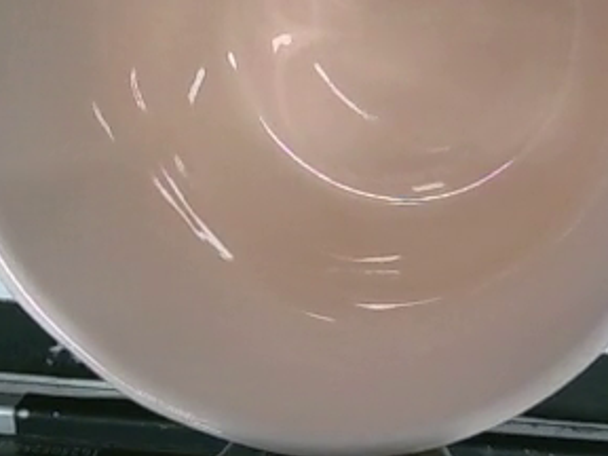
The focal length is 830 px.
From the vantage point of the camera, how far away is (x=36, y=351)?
270mm

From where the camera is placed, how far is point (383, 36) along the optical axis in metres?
0.162

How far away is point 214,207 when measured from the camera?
13.8 centimetres

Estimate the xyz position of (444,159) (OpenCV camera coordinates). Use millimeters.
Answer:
(26, -12, 151)

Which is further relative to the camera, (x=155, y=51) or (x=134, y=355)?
(x=155, y=51)

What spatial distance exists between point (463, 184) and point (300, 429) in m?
0.059

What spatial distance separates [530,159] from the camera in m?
0.137

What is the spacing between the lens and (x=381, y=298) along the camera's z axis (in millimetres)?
131

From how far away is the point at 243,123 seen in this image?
0.499 ft

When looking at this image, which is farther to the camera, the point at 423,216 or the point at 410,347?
the point at 423,216

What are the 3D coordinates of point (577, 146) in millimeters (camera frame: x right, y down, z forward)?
(43, -13, 127)

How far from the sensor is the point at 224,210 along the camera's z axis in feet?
0.457

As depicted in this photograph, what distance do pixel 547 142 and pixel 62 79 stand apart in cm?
7.5

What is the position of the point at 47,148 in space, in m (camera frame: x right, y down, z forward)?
(-0.034, -0.010, 0.115)

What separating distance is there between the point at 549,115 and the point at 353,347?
52 millimetres

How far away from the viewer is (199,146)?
14.2 cm

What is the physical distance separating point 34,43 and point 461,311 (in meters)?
0.069

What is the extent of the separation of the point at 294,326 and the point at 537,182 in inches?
1.79

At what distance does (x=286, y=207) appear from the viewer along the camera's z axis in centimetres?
14.6

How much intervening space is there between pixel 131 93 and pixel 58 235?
0.030 meters
